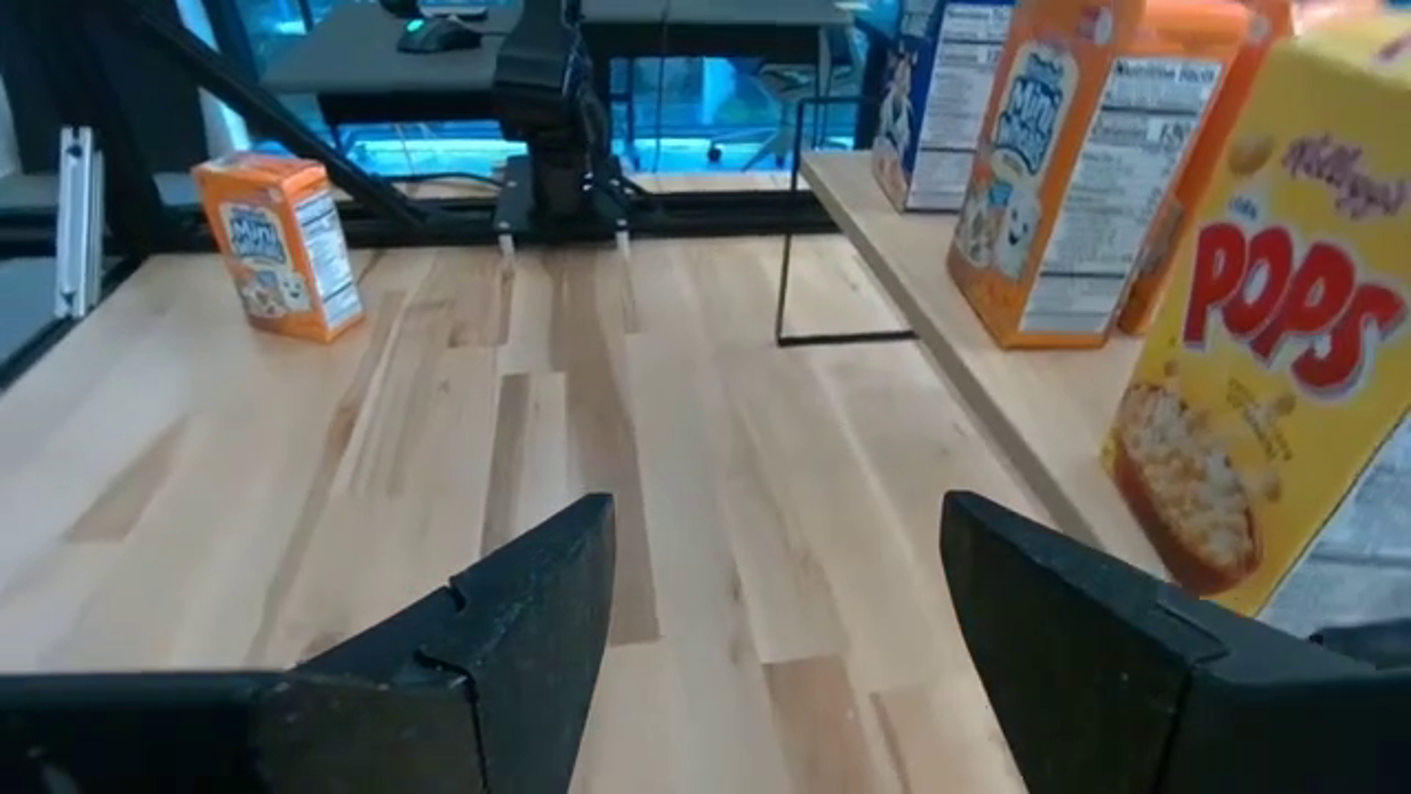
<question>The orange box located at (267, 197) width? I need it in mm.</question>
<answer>I'd estimate 87 millimeters.</answer>
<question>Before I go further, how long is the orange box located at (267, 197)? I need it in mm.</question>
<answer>128 millimeters.</answer>
